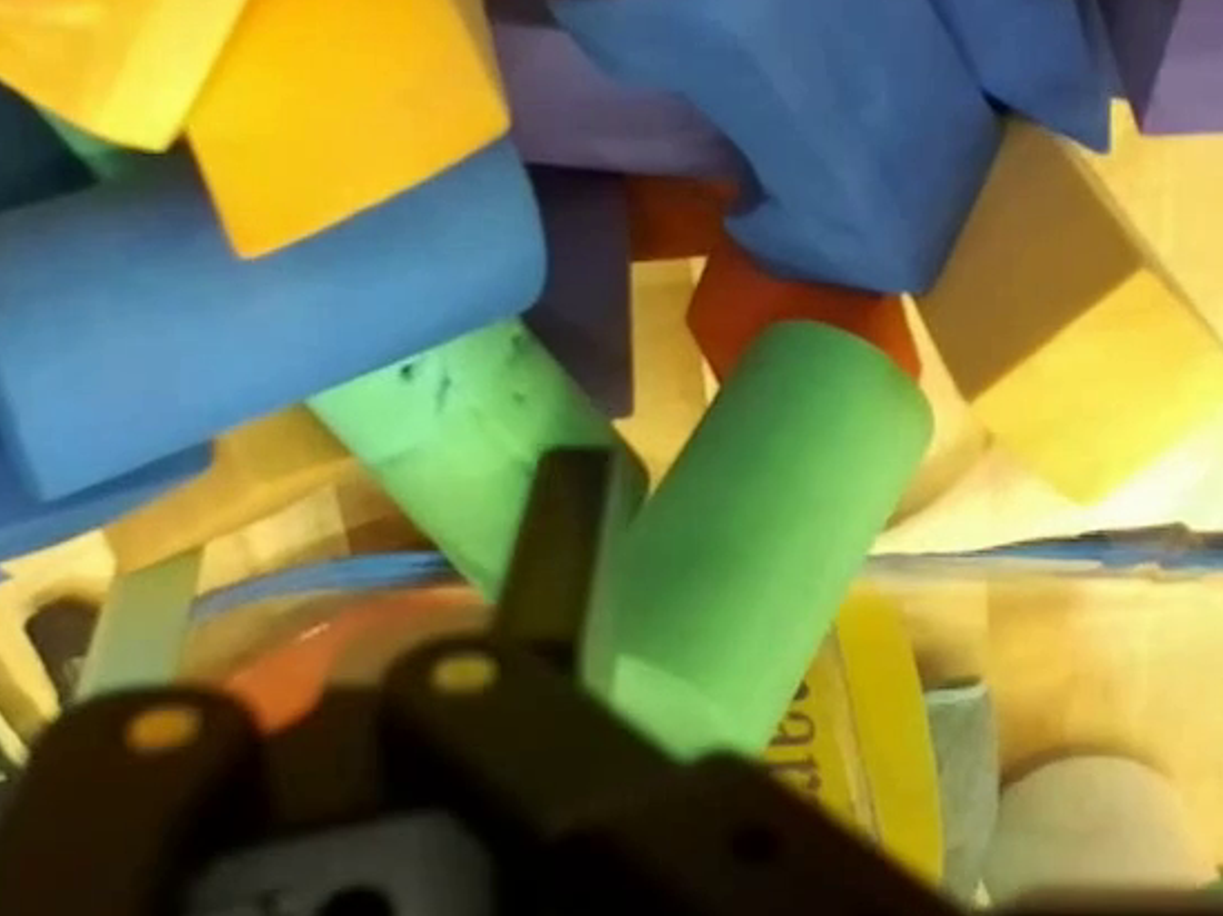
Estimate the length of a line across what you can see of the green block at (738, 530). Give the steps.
Real size ≈ 3.6 cm
Opposite edges: (659, 486), (846, 590)
Size in pixels = √((846 − 659)² + (590 − 486)²) = 214 px
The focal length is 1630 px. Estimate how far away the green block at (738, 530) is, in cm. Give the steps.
Distance from the camera = focal length × real size ÷ size in pixels = 1630 × 3.6 ÷ 214 = 27.4 cm
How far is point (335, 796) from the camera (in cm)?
10.9
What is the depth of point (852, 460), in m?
0.279
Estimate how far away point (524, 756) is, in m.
0.104
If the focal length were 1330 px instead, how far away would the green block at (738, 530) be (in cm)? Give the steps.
Distance from the camera = focal length × real size ÷ size in pixels = 1330 × 3.6 ÷ 214 = 22.4 cm
